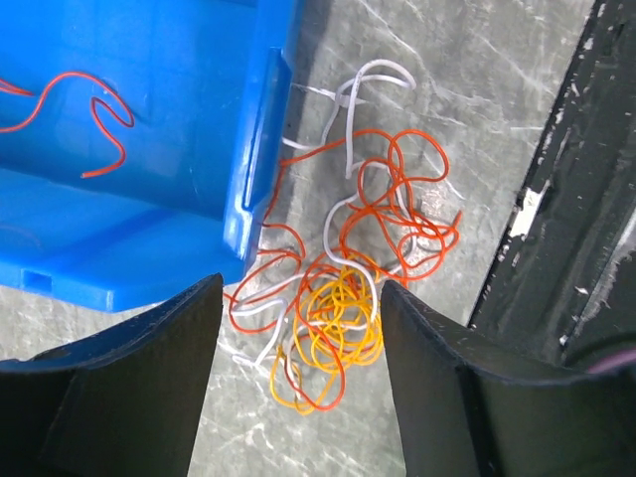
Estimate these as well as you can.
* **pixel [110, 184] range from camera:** 25.0 centimeters
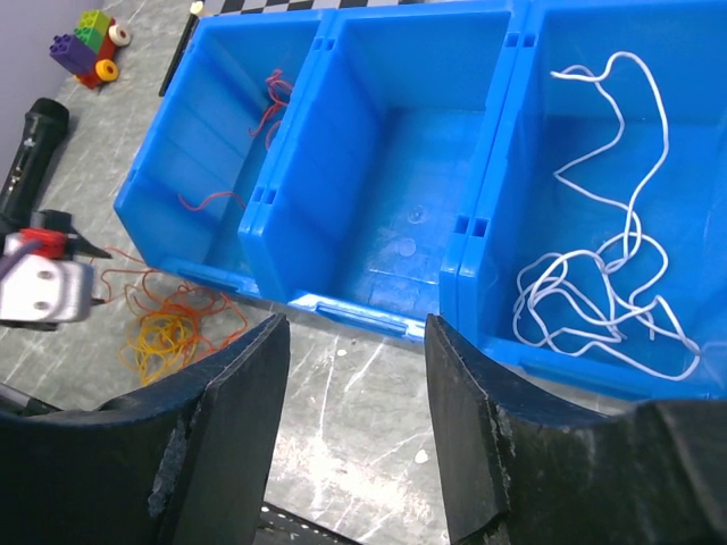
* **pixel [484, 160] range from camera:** 27.3 centimeters
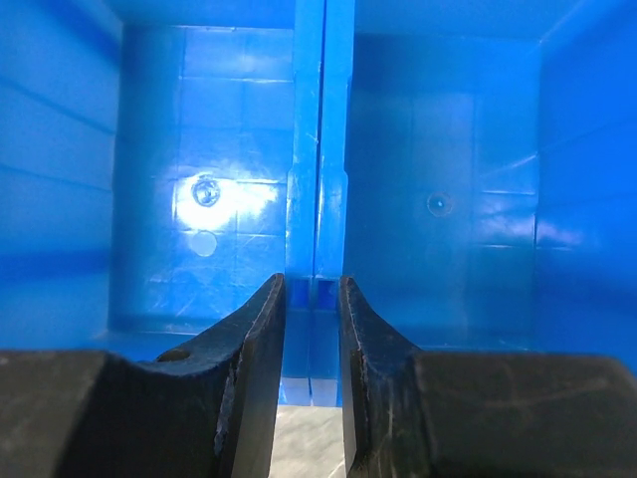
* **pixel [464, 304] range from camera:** 23.9 centimeters
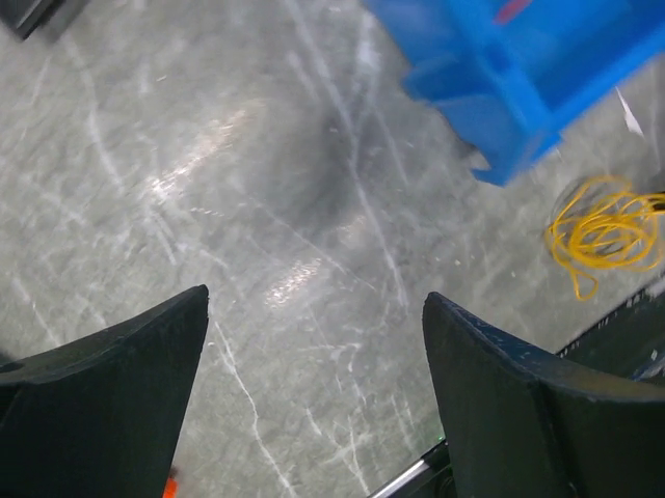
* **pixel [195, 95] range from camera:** 24.0 centimeters
